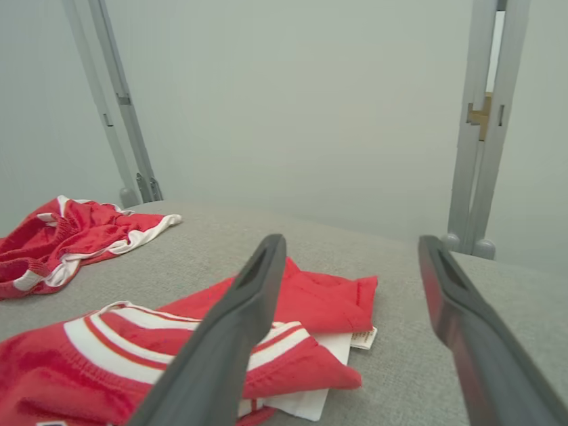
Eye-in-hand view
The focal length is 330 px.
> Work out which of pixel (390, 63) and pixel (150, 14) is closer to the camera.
pixel (390, 63)
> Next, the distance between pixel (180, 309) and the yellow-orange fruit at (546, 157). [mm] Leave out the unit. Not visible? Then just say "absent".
absent
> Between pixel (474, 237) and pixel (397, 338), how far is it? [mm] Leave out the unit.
461
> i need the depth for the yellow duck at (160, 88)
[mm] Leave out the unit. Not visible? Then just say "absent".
absent
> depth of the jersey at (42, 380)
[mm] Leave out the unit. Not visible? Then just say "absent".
177
